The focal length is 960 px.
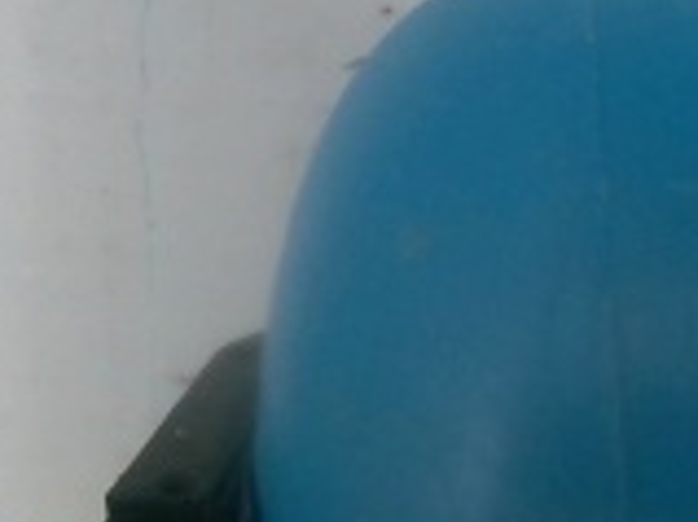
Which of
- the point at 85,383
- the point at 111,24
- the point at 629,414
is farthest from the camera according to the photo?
the point at 85,383

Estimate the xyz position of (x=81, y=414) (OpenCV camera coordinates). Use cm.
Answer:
(-6.7, 4.0, 25.2)

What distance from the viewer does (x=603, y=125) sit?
0.079 m

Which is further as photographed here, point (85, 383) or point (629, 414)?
point (85, 383)

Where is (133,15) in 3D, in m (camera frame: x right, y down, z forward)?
(-0.047, -0.055, 0.229)

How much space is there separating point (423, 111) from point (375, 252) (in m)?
0.014

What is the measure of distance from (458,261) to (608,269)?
0.039 feet

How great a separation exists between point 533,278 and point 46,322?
197 mm

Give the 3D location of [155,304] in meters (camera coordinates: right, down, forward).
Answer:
(-0.046, 0.011, 0.242)

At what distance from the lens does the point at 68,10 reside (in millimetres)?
232

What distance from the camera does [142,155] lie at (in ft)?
0.771

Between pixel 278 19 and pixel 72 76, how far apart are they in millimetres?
51

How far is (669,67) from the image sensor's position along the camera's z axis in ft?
0.268

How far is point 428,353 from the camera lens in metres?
0.074

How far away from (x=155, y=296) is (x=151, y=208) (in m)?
0.021

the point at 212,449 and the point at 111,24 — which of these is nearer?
the point at 212,449

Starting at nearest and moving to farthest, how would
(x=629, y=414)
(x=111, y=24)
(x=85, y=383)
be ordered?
(x=629, y=414) < (x=111, y=24) < (x=85, y=383)

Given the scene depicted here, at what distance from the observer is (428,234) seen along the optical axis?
0.258 feet

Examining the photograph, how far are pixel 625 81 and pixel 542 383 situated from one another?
2.9cm

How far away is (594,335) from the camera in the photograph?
2.78 inches

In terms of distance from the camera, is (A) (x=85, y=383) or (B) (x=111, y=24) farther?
(A) (x=85, y=383)

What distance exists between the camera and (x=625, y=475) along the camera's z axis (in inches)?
2.61

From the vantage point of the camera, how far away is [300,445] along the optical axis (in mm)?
79
